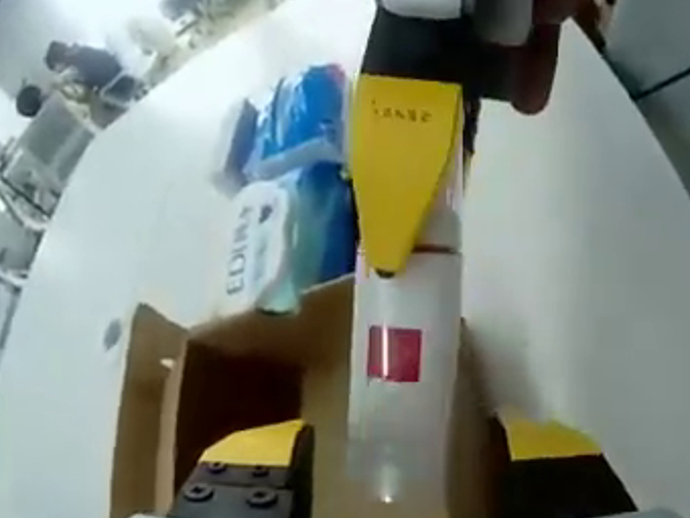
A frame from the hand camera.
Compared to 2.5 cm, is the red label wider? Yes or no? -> no
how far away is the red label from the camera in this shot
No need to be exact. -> The depth at the red label is 11 cm.
